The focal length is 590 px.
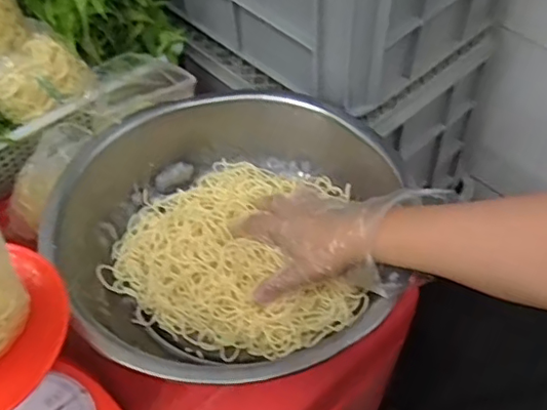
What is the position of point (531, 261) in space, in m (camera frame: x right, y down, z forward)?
(0.181, 0.040, 0.413)

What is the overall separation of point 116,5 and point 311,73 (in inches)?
10.01

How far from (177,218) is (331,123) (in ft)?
0.69

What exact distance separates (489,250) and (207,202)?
0.35 m

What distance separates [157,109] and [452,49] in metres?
0.41

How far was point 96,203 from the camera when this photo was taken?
650 millimetres

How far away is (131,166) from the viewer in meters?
0.69

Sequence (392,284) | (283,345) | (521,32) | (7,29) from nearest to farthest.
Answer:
(392,284), (283,345), (7,29), (521,32)

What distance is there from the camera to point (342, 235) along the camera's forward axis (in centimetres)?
51.4

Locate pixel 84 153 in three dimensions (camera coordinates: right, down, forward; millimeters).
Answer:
(-208, -57, 646)

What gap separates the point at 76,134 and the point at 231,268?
0.757 feet

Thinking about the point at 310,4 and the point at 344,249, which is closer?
the point at 344,249

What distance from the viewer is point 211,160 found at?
0.74 meters

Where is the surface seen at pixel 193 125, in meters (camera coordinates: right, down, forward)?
(-0.099, -0.098, 0.720)

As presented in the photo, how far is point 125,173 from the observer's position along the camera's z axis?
688mm

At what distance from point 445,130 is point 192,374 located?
56.9cm

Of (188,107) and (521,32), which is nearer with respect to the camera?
(188,107)

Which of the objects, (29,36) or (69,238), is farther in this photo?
(29,36)

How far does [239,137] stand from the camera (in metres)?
0.73

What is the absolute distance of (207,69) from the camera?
2.736ft

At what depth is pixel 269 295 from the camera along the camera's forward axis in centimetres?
58.5

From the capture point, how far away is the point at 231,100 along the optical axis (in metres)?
0.70

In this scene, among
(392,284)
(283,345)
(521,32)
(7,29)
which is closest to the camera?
(392,284)
